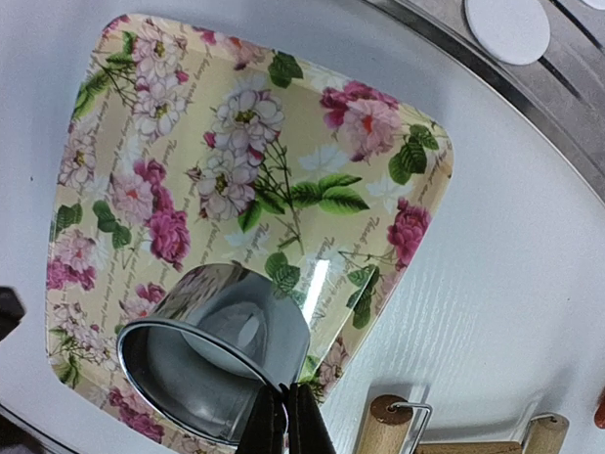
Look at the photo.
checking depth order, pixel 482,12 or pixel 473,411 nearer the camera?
pixel 482,12
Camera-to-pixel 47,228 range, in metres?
0.206 metres
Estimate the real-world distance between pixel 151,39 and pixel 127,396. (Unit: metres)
0.269 metres
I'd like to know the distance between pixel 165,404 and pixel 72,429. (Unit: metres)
0.306 metres
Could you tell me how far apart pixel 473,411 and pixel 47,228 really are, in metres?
0.348 metres
